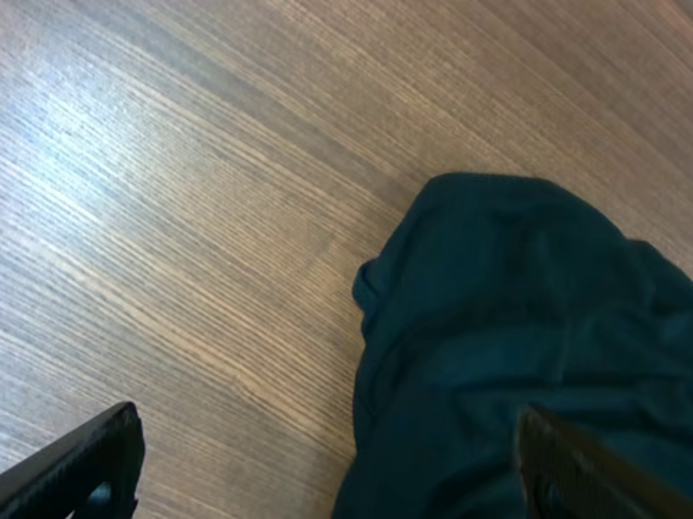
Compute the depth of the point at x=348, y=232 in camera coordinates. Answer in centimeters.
Around 26.6 cm.
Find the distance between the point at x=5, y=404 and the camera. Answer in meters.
The depth is 0.217 m.
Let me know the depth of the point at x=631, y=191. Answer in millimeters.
The depth is 323 mm.
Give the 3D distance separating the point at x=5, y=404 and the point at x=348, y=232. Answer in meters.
I get 0.191 m.
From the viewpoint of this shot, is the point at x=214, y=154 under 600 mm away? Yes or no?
Yes.
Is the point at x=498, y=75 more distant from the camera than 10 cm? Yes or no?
Yes.
